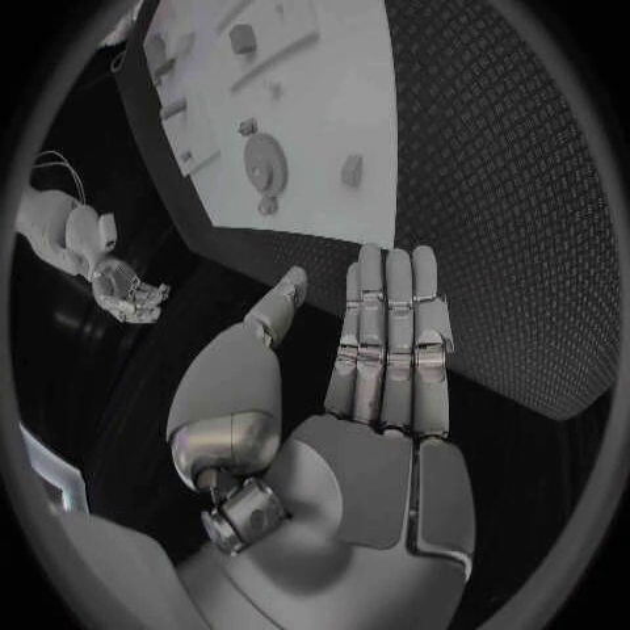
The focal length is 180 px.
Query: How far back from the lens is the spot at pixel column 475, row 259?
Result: Around 12.3 cm.
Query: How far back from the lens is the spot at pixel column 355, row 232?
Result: Around 18.5 cm.
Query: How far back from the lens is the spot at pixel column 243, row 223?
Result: Around 28.4 cm.
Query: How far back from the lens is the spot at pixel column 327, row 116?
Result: Around 11.7 cm.
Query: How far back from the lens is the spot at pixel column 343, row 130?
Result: Around 12.1 cm.
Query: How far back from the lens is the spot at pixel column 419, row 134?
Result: Around 9.4 cm.
